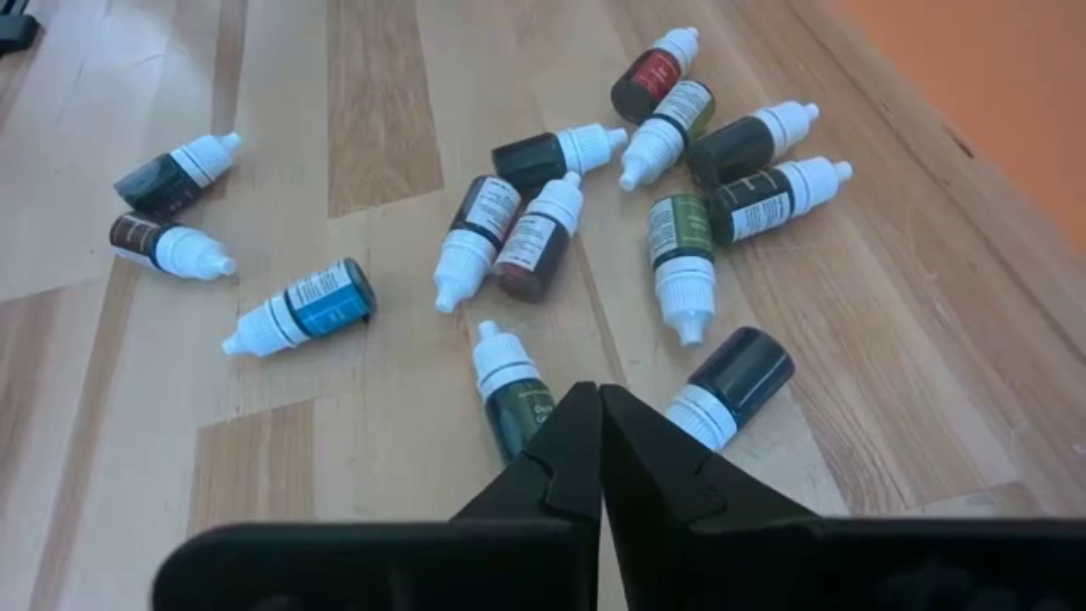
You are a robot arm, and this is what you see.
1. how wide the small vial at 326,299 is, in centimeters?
1.7 cm
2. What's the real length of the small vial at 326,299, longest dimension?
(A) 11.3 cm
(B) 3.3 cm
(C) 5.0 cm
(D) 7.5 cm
C
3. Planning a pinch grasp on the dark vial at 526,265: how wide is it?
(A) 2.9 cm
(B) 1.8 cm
B
